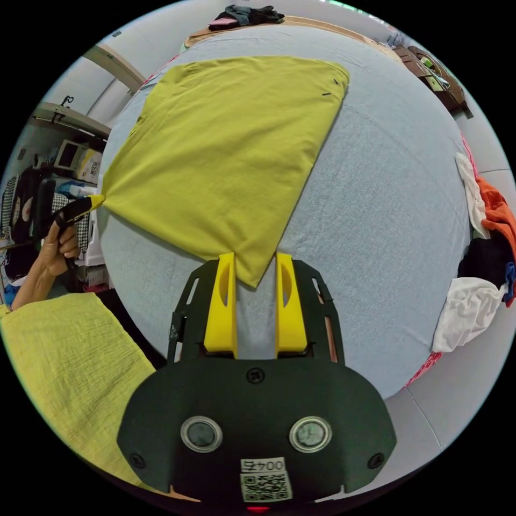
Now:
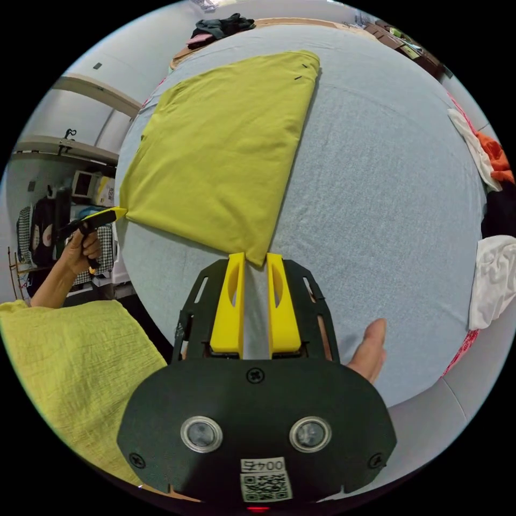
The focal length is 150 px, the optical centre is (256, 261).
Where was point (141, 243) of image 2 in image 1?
[124, 240]
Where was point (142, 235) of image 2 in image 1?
[125, 233]
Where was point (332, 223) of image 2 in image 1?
[327, 255]
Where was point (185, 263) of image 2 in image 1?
[174, 271]
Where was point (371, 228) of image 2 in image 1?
[359, 264]
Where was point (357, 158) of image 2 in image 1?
[362, 195]
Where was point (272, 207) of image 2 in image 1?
[275, 233]
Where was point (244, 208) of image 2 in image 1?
[246, 228]
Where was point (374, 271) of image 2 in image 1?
[354, 300]
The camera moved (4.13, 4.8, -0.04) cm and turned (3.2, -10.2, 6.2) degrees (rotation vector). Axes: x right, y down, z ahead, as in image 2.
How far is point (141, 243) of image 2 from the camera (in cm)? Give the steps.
Same point in image 1: (124, 240)
Lens distortion: too large to triangulate
Estimated depth ≈ 33.9 cm
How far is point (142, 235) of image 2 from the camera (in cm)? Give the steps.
Same point in image 1: (125, 233)
Lens distortion: too large to triangulate
Estimated depth ≈ 33.5 cm
